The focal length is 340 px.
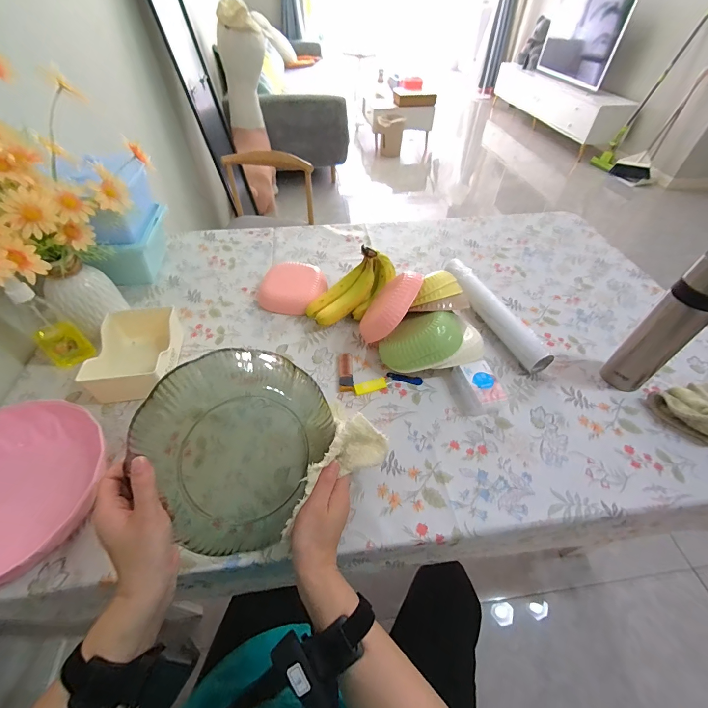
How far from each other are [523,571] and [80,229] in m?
1.389

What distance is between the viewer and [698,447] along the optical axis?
52.1 centimetres

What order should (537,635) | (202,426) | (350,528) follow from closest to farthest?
(350,528) → (202,426) → (537,635)

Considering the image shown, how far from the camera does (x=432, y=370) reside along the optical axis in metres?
0.608

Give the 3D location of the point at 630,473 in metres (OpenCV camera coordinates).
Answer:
(0.400, 0.173, 0.492)

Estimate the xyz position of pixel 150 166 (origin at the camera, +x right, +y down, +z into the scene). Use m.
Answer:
(-0.685, -0.632, 1.146)

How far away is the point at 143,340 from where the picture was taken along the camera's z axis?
2.098 ft

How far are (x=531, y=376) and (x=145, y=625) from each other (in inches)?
24.55

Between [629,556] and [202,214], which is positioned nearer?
[629,556]

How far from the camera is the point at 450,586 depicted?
0.592 metres

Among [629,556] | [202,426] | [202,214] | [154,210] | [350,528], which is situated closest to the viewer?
[350,528]

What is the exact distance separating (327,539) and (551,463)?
0.352 m

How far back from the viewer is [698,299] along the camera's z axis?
460 millimetres

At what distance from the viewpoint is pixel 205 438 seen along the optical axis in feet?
1.757

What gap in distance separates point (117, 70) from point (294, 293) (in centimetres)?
93.4

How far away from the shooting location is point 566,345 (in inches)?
26.01

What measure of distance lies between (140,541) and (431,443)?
1.241 ft

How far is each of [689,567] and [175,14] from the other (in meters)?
2.727

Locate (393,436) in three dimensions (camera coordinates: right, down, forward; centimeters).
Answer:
(6.0, 12.8, 52.5)

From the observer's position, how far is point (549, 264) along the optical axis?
33.19 inches

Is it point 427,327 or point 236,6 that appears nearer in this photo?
point 427,327

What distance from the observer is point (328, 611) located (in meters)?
0.334

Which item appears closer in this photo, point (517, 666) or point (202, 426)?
point (202, 426)
